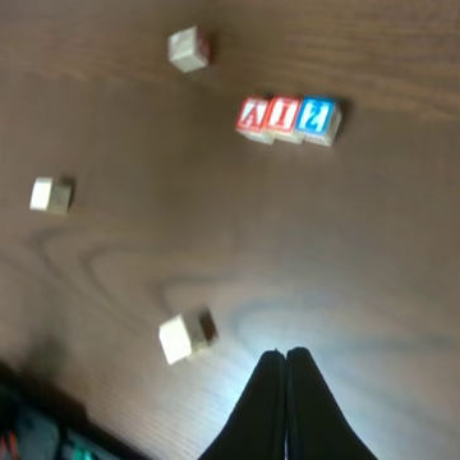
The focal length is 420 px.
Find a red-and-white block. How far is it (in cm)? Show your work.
Location: (253, 113)
Edges: (253, 139), (262, 99)
Size in pixels = √((262 - 253)² + (139 - 99)²) = 41 px
Real size ≈ 3.8 cm
Distance = focal length × real size / size in pixels = 420 × 3.8 / 41 = 38.9 cm
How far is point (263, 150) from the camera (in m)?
0.417
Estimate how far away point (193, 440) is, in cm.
39.7
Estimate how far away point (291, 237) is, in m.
0.391
